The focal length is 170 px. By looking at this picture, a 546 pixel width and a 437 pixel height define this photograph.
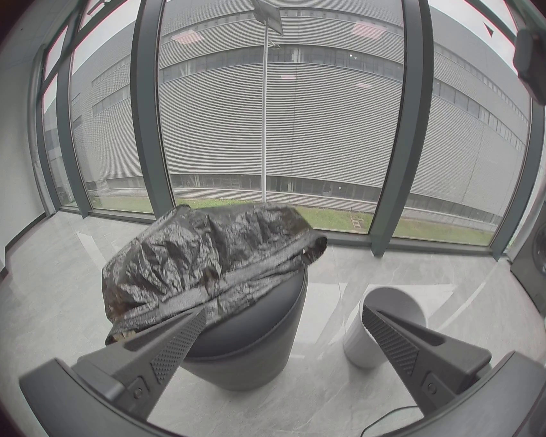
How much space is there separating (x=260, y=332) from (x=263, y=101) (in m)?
0.924

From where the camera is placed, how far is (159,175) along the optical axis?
38.60 inches

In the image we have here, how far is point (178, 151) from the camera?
95.1 centimetres

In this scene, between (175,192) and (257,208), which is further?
(175,192)

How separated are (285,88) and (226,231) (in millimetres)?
800

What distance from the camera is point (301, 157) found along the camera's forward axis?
86.0cm

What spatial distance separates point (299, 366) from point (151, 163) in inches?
50.89

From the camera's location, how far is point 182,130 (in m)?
0.881

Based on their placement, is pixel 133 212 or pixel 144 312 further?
pixel 133 212

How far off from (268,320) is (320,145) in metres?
0.846

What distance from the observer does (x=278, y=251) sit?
0.255 metres

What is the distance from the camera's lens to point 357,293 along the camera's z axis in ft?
2.234

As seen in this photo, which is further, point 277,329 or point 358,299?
point 358,299

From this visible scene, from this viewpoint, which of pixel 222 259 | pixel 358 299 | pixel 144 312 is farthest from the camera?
pixel 358 299

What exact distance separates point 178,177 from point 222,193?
346 mm

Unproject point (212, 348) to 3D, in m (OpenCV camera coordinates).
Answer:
(-0.066, 0.137, 0.143)

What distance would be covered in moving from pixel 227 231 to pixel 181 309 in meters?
0.133

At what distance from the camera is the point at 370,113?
67.1cm

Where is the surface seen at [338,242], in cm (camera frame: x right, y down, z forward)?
(41.6, 14.8, 99.6)

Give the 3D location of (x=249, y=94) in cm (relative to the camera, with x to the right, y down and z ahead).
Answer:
(-12.5, -63.5, 73.5)

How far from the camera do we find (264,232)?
27.9 cm

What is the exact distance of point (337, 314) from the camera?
0.601 metres

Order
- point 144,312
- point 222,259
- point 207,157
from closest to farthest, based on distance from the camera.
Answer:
point 144,312
point 222,259
point 207,157
